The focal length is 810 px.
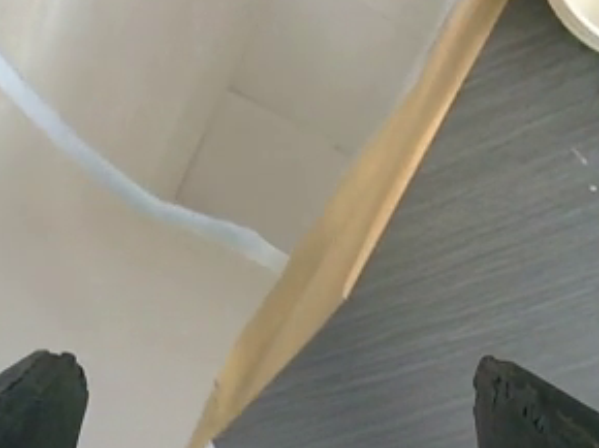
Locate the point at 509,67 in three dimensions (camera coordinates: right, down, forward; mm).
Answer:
(105, -78, 414)

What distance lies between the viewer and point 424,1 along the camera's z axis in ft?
1.377

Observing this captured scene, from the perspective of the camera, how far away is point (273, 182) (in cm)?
44.5

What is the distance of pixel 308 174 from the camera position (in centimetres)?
44.0

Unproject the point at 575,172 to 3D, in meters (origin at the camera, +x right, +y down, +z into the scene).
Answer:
(0.138, -0.026, 0.410)

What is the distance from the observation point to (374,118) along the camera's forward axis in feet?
1.411

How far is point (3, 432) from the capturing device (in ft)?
0.351

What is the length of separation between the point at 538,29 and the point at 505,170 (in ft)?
0.232

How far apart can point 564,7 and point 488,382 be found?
0.179 m

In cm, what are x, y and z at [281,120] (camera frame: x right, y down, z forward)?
(-1.0, -5.5, 44.1)

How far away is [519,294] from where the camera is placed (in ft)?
1.383

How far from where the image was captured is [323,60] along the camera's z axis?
43.4 cm

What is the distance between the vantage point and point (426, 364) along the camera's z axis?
436mm

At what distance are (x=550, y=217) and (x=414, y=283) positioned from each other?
7.8cm

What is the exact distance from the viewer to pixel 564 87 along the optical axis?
0.409m
